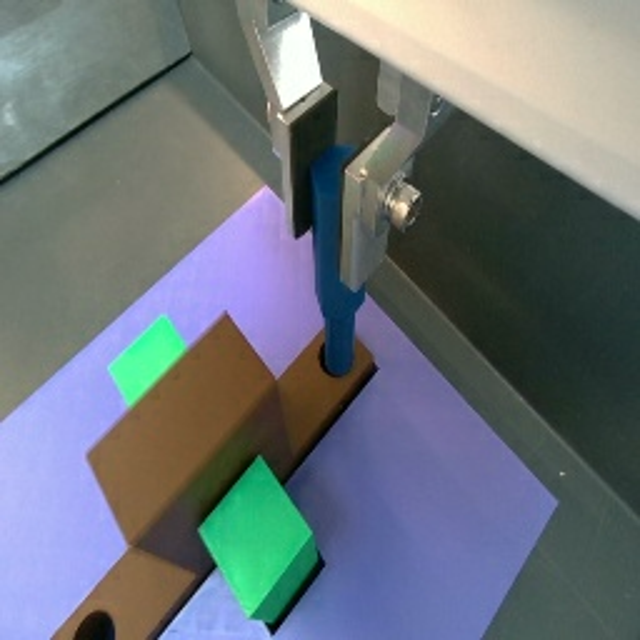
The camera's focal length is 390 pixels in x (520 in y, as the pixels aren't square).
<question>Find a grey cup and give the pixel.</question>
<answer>no grey cup in this image</answer>
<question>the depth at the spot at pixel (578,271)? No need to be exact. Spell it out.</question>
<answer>twenty-two centimetres</answer>
